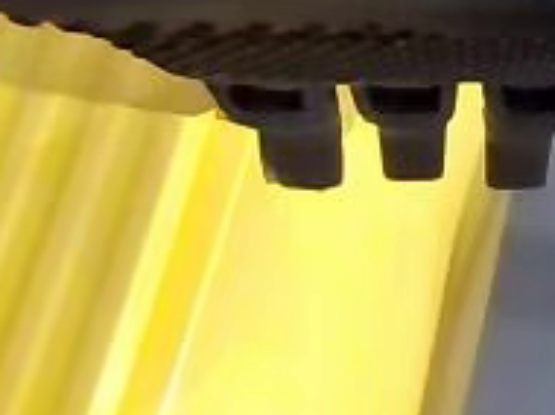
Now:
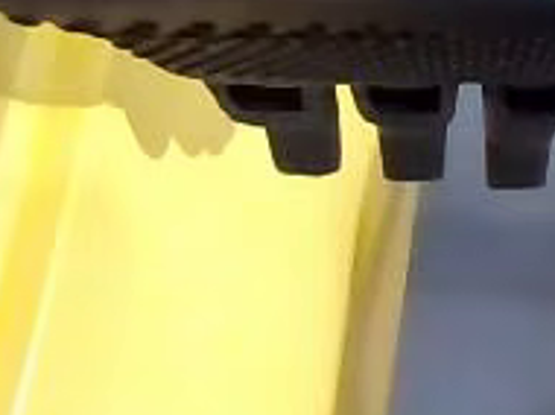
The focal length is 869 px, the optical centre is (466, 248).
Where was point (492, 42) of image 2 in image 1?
on the gripper
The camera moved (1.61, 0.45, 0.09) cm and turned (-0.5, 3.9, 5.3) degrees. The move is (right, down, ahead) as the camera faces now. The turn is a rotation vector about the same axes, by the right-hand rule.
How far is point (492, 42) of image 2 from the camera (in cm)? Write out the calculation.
In image 1: it moves with the camera, so can't triangulate
Depth by eye ≈ 7.2 cm
